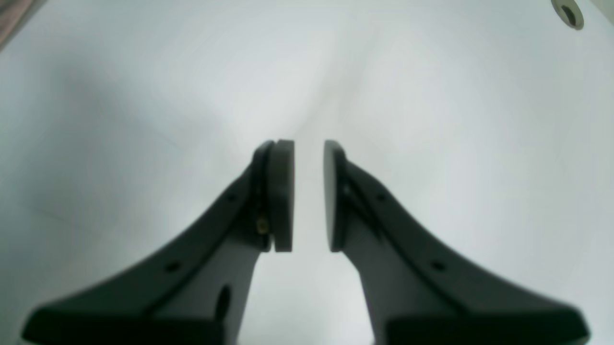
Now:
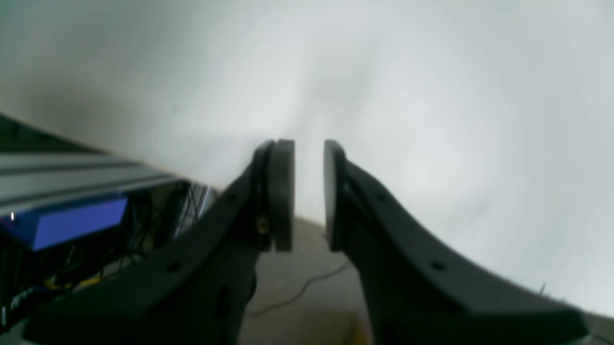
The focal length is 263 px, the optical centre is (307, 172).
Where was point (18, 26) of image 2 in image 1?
out of view
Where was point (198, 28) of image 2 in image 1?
out of view
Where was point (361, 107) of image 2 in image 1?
out of view
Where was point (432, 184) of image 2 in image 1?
out of view
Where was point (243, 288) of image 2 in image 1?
on the gripper
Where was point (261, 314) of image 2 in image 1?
out of view
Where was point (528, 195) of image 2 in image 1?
out of view
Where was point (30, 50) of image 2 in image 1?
out of view
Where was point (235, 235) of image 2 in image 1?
on the gripper
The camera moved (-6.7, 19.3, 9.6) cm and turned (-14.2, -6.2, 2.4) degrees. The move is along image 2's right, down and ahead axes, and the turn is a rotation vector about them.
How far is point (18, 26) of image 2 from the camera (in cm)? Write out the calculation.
Match in image 1: out of view, so can't triangulate
Depth by eye: about 14.7 cm
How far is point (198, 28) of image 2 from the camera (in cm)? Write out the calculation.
Match in image 1: out of view, so can't triangulate
Depth by eye: about 15.7 cm
